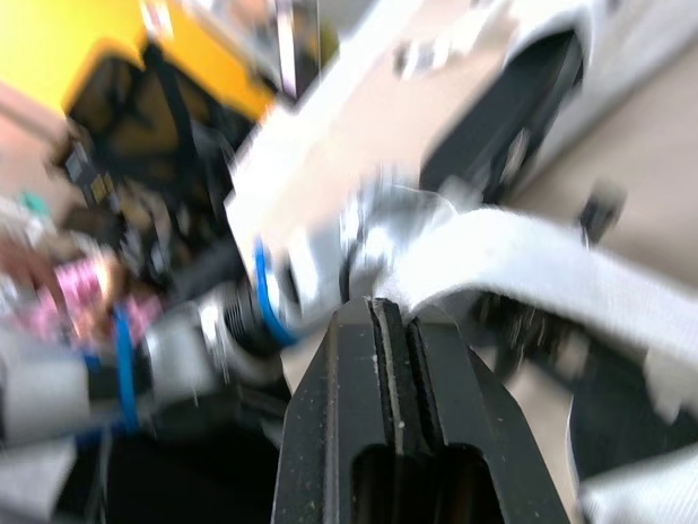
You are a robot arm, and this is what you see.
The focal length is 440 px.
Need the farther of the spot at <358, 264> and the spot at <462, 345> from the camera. The spot at <358, 264>
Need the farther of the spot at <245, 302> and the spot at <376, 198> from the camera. The spot at <245, 302>
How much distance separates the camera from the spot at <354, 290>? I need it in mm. ~246 mm
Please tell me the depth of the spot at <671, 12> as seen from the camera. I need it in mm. ~233 mm
